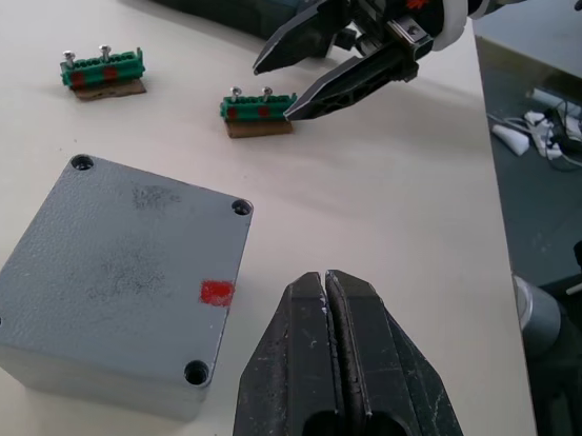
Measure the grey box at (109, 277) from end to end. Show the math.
Physical size ~ 8.6 cm
Edges: (76, 396), (140, 171)
Size in the image = sqrt((140 - 76)**2 + (396 - 171)**2) = 234 px
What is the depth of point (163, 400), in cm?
14.0
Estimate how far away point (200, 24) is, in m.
0.306
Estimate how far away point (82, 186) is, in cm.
14.7
